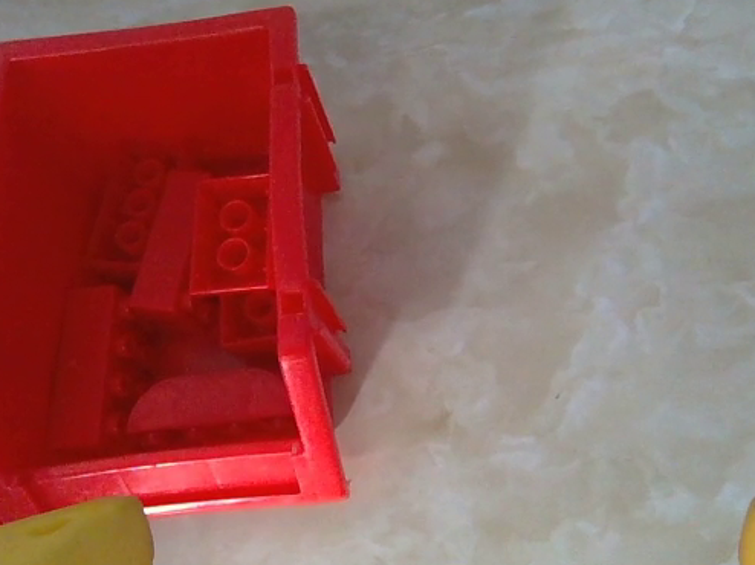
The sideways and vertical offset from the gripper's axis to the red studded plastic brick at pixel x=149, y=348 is 4.8 inches left and 2.1 inches down.
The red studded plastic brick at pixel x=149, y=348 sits 7.8 inches from the gripper's fingertips.
